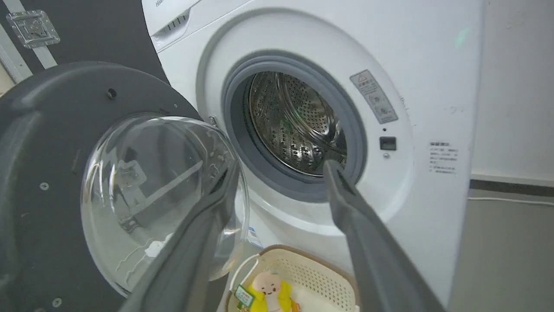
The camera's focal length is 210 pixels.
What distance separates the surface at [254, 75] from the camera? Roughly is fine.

20 inches

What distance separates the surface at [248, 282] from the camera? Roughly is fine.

22 inches

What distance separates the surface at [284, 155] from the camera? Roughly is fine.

26 inches

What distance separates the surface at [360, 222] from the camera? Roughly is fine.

3 inches

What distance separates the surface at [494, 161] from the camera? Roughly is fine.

26 inches

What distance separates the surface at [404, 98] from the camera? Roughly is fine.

10 inches

